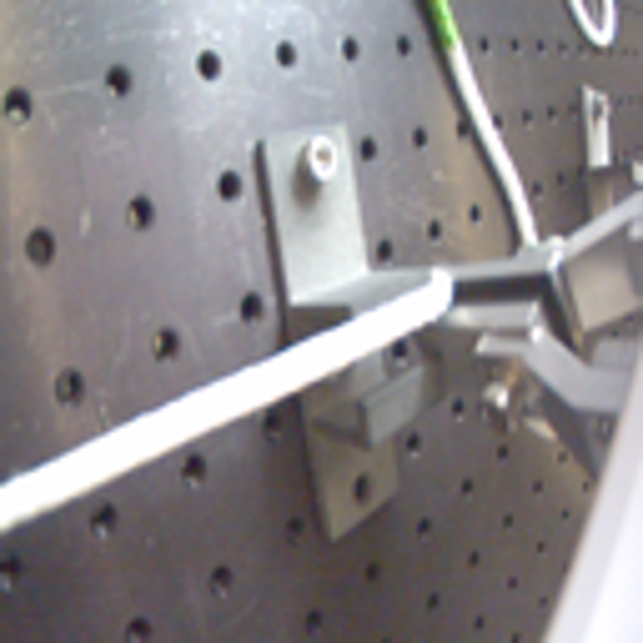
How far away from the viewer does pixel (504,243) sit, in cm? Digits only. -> 20.2
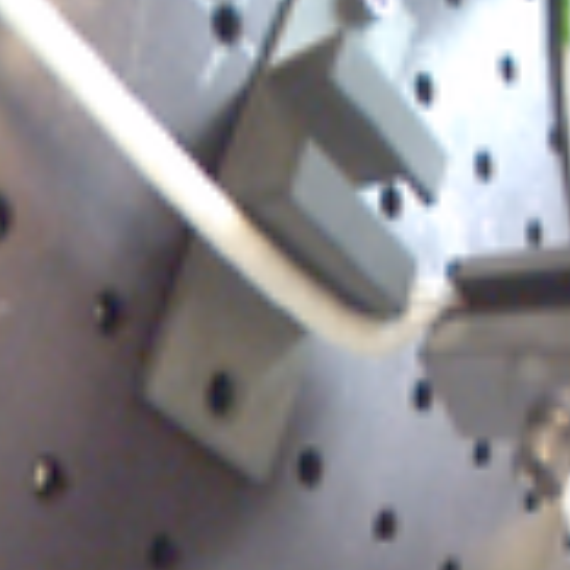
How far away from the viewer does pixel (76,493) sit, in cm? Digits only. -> 12.5
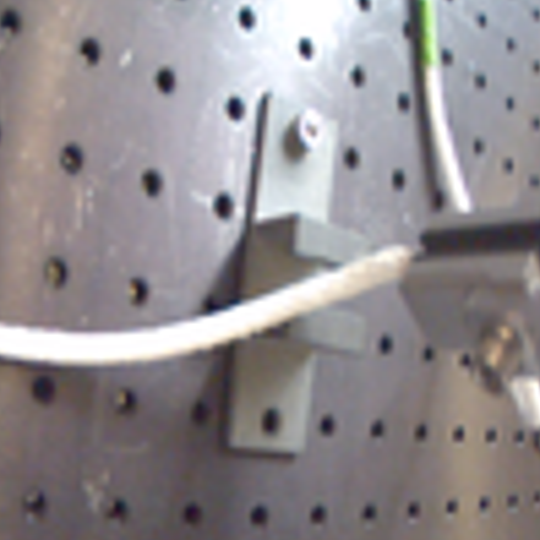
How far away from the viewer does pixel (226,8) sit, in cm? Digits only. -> 17.8
